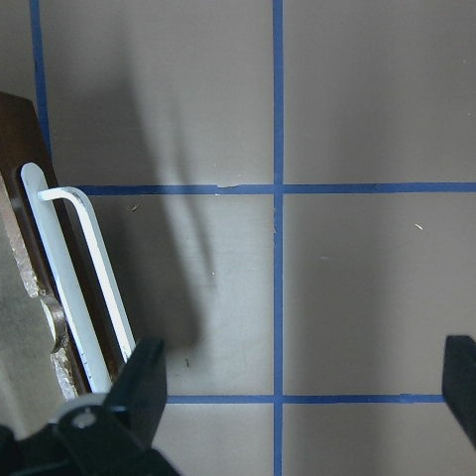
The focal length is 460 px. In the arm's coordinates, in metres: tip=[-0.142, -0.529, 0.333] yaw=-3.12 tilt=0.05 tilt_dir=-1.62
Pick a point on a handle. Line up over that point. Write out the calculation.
Handle: at (102, 262)
Going straight down, the gripper lands at: (287, 225)
Offset right in the image: about -0.136 m
Offset up in the image: about -0.005 m
Image right, in the arm's axes = (cos(yaw), sin(yaw)) = (cos(-3.12), sin(-3.12)) = (-1.000, -0.022)
Image up, in the arm's axes = (-sin(yaw), cos(yaw)) = (0.022, -1.000)
Move = offset right * image right + offset up * image up = -0.136 * (-1.000, -0.022) + (-0.005) * (0.022, -1.000) = (0.136, 0.008) m
Goal = tip + move = (-0.142, -0.529) + (0.136, 0.008) = (-0.006, -0.521) m
Distance to move = sqrt(0.136^2 + 0.008^2) = 0.136 m
Already lined up (within 0.02 m)? 0.136 >= 0.02, so no
